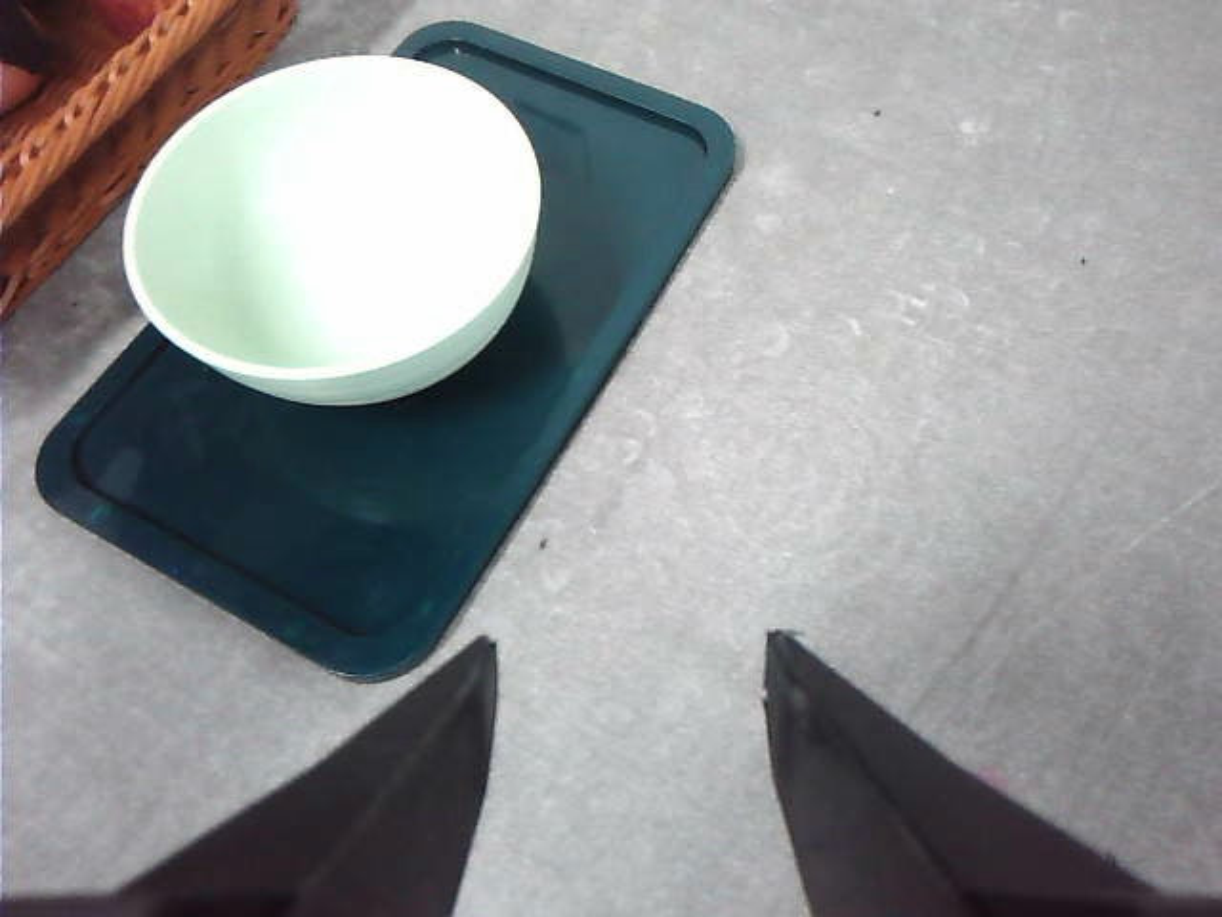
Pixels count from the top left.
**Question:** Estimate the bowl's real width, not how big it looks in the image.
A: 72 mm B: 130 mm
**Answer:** B

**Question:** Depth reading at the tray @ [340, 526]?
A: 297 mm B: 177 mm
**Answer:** A

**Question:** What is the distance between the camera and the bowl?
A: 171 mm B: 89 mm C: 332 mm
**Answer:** C

